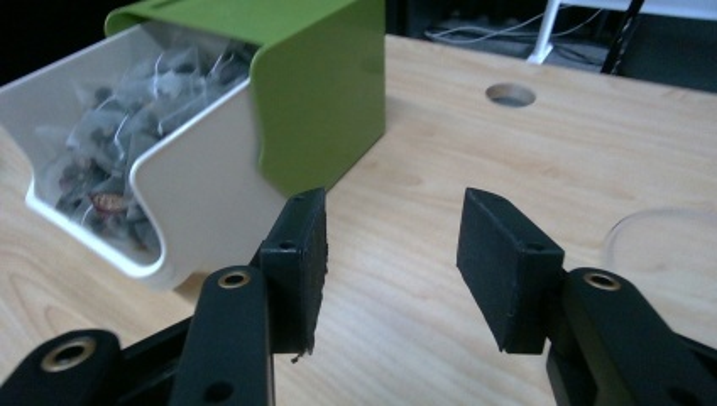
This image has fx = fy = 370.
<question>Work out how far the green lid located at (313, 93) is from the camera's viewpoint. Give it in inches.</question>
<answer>That's 9.2 in.</answer>
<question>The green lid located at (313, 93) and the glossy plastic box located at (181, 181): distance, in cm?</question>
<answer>10.0 cm or so.</answer>
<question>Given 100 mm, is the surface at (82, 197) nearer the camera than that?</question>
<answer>No.</answer>
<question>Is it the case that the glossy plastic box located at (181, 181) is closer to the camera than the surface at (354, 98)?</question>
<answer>Yes.</answer>
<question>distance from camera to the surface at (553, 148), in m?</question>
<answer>That's 0.317 m.</answer>
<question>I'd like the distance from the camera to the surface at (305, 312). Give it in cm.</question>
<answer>7.5 cm from the camera.</answer>
